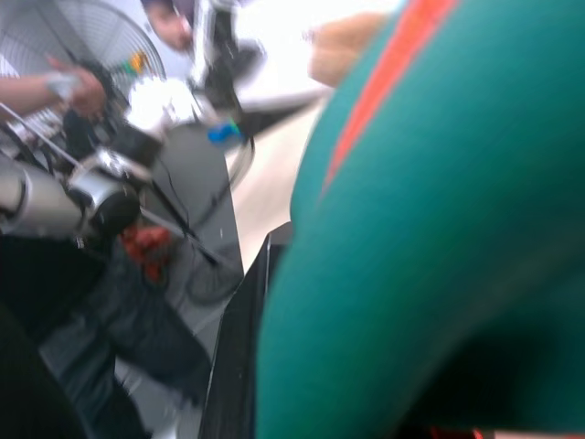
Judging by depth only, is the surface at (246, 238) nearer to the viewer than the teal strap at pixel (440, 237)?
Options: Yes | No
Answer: No
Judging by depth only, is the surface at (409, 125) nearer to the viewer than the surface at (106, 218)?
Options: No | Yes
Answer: Yes
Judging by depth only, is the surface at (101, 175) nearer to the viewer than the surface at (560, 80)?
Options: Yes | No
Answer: No
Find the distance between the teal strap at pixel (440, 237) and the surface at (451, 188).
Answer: 0.7cm
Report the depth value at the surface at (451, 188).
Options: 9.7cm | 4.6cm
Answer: 4.6cm
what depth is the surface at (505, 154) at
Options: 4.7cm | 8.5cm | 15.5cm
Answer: 4.7cm
